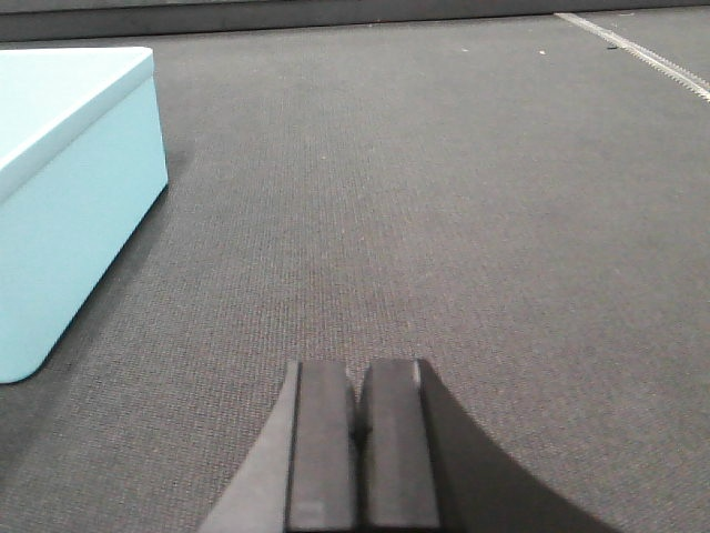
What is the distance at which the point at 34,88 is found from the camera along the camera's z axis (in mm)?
423

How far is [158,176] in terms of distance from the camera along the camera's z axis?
1.380ft

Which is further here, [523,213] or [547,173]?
[547,173]

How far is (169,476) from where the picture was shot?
0.761 ft

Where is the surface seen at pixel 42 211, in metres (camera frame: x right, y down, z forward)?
(-0.151, -0.020, 0.274)

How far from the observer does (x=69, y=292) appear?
30.4 centimetres

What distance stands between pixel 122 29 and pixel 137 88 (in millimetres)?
565

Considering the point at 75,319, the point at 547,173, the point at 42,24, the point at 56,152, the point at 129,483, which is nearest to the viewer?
the point at 129,483

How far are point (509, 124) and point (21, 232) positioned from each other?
0.411 metres

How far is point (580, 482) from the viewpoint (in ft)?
0.737

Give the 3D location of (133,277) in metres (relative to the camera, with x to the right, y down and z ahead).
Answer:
(-0.135, 0.015, 0.346)

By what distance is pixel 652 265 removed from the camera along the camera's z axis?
1.101 feet

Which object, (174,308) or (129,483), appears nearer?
(129,483)

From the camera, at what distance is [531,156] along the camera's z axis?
0.463 meters

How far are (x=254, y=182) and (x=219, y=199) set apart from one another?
3.5 cm

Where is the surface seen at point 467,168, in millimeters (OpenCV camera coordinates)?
(94, -68, 450)

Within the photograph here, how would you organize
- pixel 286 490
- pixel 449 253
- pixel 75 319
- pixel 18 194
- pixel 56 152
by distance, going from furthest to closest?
pixel 449 253 > pixel 75 319 > pixel 56 152 > pixel 18 194 > pixel 286 490

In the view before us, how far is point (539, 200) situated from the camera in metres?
0.402

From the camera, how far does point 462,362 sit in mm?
277

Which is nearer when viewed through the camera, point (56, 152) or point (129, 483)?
point (129, 483)

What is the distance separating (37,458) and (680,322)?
1.047ft

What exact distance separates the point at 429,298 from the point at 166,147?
31.2 centimetres

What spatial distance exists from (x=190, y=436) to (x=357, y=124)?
1.191ft
